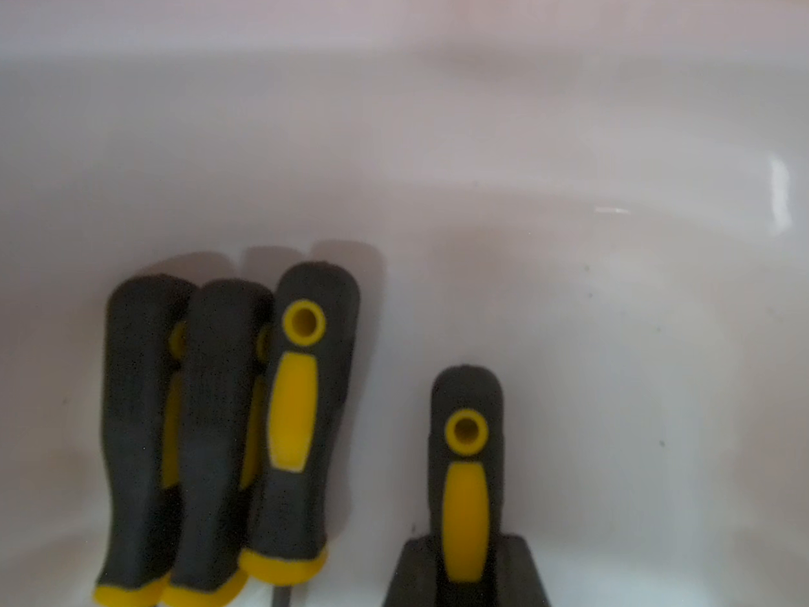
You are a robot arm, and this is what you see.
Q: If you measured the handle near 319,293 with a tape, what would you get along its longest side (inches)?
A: 2.5 in.
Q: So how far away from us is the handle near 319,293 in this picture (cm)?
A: 8.8 cm.
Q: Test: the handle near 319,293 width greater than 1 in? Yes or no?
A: No.
